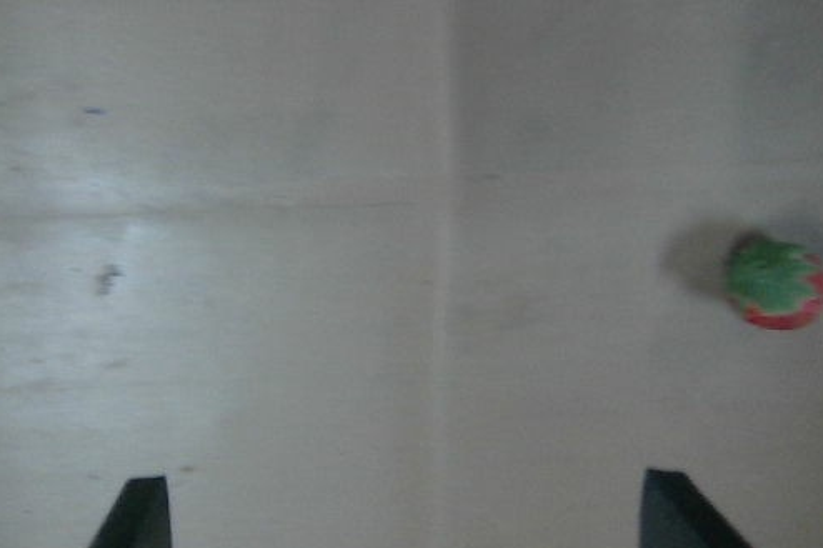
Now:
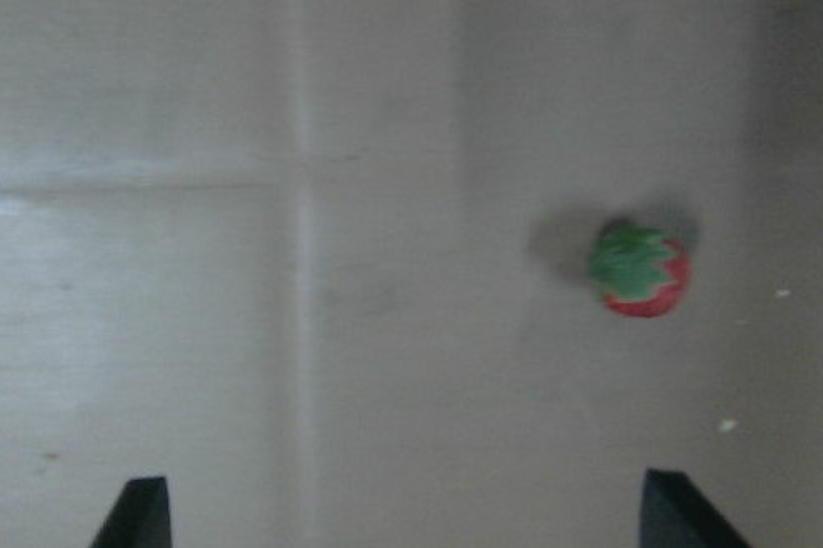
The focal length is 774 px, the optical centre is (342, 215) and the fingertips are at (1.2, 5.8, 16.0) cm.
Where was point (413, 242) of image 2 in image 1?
[550, 257]
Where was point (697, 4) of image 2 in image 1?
out of view
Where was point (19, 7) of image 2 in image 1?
[173, 34]
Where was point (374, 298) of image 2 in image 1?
[509, 313]
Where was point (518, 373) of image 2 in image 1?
[649, 385]
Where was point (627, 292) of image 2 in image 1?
[770, 306]
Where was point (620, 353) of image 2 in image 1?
[754, 365]
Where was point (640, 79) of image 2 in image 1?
[776, 98]
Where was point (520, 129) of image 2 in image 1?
[659, 146]
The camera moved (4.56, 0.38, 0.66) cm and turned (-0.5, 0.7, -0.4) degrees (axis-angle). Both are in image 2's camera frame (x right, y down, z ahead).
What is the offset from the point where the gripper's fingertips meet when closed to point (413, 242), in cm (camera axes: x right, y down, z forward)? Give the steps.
In image 1: (550, 257)
Lens distortion: small
With the camera's turn undone = (550, 257) rotated by (0.5, -0.7, 0.4) degrees = (540, 252)
Disparity in x = 540 - 413 = 127 px
Pixels from centre = 540 - 342 = 198 px
Depth = (focal length * move right - pixels from centre * move ahead) / disparity = (774 * 4.56 - 198 * 0.66) / 127 = (3529.44 - 130.68) / 127 = 3398.76 / 127 = 26.8 cm
Right of the camera = (x - centre x) * depth / focal length = (413 - 342) * 26.8 / 774 = 2.5 cm
Down from the camera = (y - centre y) * depth / focal length = (242 - 215) * 26.8 / 774 = 0.9 cm
Offset = (right, down, depth) - fingertips = (2.5, 0.9, 26.8) - (1.2, 5.8, 16.0) = (1.3, -4.9, 10.8) cm
Between the fingers? no
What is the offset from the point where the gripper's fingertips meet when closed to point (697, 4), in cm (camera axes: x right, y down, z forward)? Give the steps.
In image 1: out of view, so can't triangulate
Depth ~ 25.0 cm
Right of the camera = (x - centre x) * depth / focal length = (697 - 342) * 25.0 / 774 = 11.5 cm
Down from the camera = (y - centre y) * depth / focal length = (4 - 215) * 25.0 / 774 = -6.8 cm
Offset = (right, down, depth) - fingertips = (11.5, -6.8, 25.0) - (1.2, 5.8, 16.0) = (10.3, -12.6, 9.0) cm
Between the fingers? no
